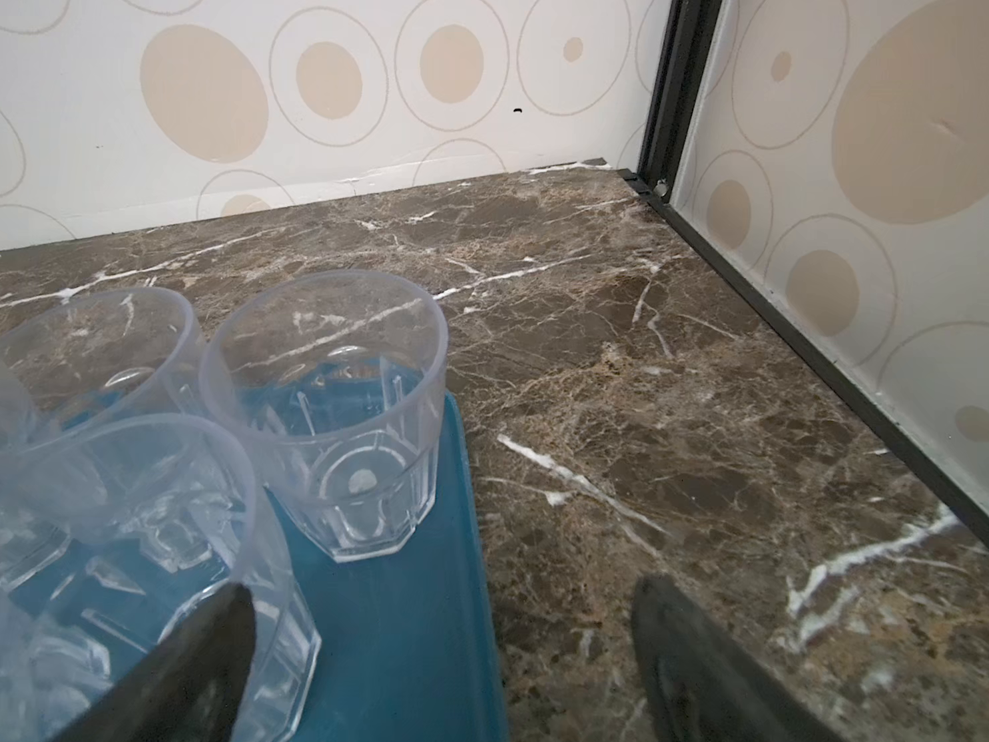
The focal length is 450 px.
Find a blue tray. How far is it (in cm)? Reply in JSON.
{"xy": [406, 686], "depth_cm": 16.1}
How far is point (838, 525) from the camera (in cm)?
19.0
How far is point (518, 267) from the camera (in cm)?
34.1
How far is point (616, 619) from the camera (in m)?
0.174
